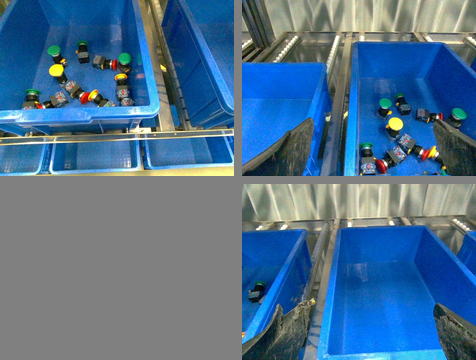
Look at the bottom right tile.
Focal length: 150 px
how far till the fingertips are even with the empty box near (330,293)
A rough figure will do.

The empty box near (330,293): 20 cm.

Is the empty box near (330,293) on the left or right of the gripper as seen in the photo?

I'd say left.

